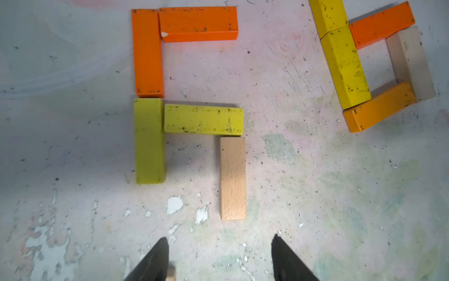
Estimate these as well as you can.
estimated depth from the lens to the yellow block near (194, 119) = 17.6 cm.
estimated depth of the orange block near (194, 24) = 17.8 cm.
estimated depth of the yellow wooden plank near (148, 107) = 17.2 cm.
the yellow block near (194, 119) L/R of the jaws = Left.
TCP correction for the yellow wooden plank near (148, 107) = Left by 7.8 cm, up by 4.8 cm.
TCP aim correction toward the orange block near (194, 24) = Left by 2.9 cm, up by 12.6 cm.
